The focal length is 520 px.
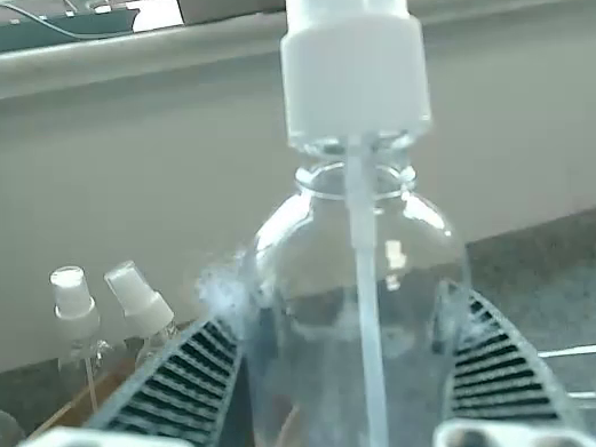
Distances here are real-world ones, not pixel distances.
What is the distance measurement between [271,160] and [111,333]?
0.215 m

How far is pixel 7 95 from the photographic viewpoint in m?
0.384

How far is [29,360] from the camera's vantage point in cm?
48.4

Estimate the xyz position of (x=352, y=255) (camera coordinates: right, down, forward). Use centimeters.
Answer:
(0.9, 0.5, 8.2)

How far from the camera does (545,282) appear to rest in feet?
1.527

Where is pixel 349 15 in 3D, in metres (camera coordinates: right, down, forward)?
(0.007, -0.029, 0.071)

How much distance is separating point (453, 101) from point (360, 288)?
0.450 m

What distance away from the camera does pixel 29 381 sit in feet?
1.582

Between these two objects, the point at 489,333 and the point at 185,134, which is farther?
the point at 185,134

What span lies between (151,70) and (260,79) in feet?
0.305

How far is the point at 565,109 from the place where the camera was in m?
0.521

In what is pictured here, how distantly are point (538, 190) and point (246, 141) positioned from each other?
0.317 meters

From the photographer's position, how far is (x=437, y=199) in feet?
1.714

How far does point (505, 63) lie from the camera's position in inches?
19.27

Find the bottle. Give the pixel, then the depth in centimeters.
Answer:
[355, 316], 8.3 centimeters

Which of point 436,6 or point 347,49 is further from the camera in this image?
point 436,6

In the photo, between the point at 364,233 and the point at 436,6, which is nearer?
the point at 364,233

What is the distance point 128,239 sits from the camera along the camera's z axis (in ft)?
1.525
